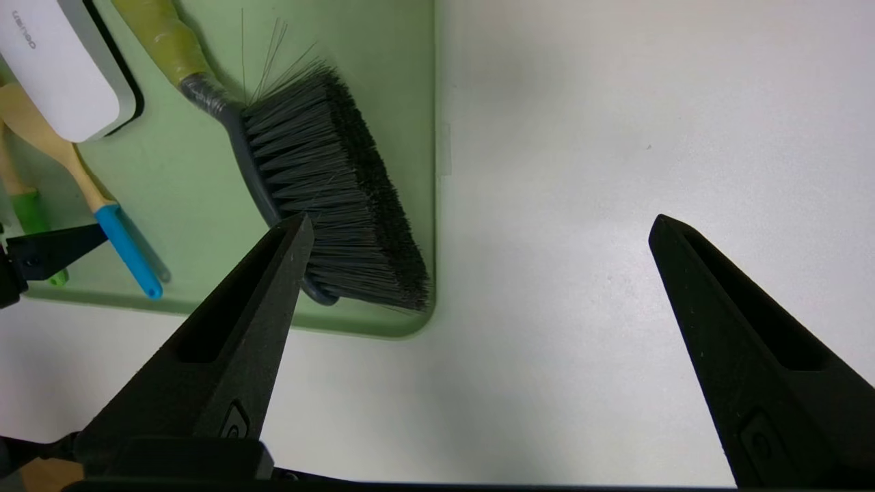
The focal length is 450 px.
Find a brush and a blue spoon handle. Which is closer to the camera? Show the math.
Brush: at (311, 165), depth ≈ 24.6 cm
Blue spoon handle: at (107, 214), depth ≈ 32.8 cm
Compare the depths: 24.6 < 32.8
Closer: brush
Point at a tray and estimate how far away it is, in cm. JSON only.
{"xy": [162, 165], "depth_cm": 31.9}
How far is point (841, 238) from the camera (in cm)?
24.6
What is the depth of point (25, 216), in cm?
34.6
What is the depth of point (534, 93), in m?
0.262
